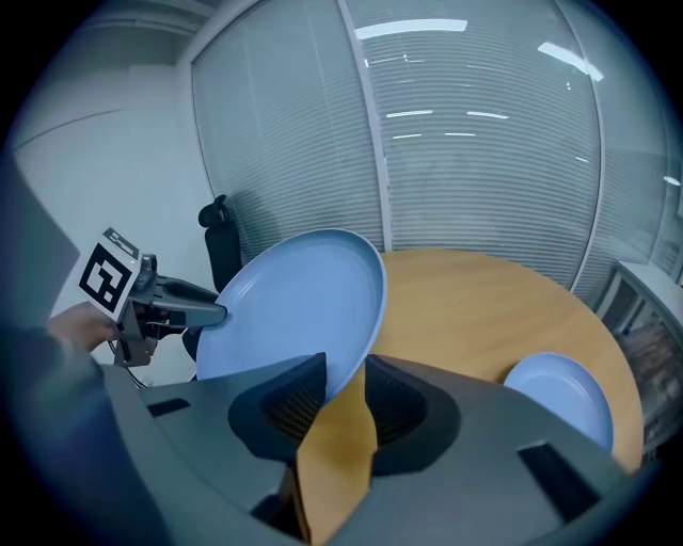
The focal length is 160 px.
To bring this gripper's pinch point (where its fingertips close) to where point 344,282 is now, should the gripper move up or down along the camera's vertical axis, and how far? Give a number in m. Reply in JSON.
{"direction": "up", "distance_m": 0.043}

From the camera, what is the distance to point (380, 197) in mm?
630

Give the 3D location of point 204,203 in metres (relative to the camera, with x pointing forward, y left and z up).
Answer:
(0.914, 1.009, 0.503)

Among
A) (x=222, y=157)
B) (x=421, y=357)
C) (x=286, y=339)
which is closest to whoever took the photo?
(x=286, y=339)

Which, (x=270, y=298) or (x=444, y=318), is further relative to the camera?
(x=444, y=318)

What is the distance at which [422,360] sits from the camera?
25.0cm

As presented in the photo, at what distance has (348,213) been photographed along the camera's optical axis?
730mm

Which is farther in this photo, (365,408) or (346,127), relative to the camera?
(346,127)

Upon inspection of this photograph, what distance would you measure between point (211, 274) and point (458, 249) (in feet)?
5.358

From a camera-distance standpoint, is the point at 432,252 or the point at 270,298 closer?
the point at 270,298

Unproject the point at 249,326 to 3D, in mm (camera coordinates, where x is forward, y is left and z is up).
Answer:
(170, 110, -65)

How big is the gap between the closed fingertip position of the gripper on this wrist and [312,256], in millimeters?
122

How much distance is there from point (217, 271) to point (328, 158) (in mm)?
1056

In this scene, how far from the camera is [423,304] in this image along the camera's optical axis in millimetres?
374

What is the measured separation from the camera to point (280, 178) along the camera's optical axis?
741 millimetres

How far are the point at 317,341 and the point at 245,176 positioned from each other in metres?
1.058

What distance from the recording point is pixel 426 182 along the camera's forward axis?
554mm

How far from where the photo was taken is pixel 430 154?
493 mm

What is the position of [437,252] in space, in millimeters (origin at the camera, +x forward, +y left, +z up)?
(610, -392, 81)

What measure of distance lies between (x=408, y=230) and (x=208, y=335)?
29.11 inches

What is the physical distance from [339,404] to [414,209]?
0.698m

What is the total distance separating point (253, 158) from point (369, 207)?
0.704 m

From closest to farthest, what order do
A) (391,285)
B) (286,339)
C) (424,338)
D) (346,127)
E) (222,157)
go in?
(286,339), (424,338), (391,285), (346,127), (222,157)

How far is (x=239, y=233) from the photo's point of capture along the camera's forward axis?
3.414 feet

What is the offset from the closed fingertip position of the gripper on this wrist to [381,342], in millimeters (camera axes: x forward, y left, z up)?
(198, -86, -90)

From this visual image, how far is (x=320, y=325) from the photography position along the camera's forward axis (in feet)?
0.478

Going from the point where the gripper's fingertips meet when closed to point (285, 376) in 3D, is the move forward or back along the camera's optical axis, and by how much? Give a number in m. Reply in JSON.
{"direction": "back", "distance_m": 0.040}
